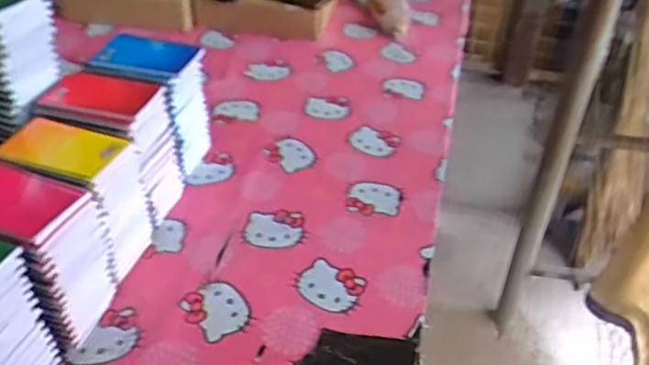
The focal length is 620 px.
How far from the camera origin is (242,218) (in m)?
0.877

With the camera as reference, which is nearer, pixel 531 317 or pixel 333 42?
pixel 333 42

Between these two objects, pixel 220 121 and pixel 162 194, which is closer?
pixel 162 194

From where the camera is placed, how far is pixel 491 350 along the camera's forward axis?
1.884 m

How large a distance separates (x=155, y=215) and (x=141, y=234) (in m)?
0.044

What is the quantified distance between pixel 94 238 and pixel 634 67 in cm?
202.0

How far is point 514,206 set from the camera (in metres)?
2.570

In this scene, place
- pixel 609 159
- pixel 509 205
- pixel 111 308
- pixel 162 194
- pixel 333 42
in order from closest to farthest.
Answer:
1. pixel 111 308
2. pixel 162 194
3. pixel 333 42
4. pixel 609 159
5. pixel 509 205

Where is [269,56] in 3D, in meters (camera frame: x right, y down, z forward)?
(-0.115, -0.260, 1.285)

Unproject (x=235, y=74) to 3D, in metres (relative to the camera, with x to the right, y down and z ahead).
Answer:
(-0.165, -0.199, 1.149)

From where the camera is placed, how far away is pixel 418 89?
4.071 ft

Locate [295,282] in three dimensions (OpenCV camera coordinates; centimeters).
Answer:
(-3.6, 12.6, 78.6)

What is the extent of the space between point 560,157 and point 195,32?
1136 millimetres

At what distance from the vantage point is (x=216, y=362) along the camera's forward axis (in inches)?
27.04

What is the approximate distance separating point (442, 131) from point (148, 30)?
2.218 ft

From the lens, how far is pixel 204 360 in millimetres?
688

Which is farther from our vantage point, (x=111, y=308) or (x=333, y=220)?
(x=333, y=220)

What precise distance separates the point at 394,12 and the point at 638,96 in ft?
3.949

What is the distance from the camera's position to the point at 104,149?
71.2 cm

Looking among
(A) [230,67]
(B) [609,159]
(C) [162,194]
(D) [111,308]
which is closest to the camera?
(D) [111,308]

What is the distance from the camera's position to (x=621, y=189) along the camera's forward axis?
2.315 metres

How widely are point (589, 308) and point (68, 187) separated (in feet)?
5.541

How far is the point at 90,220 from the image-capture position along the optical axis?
65.0 cm
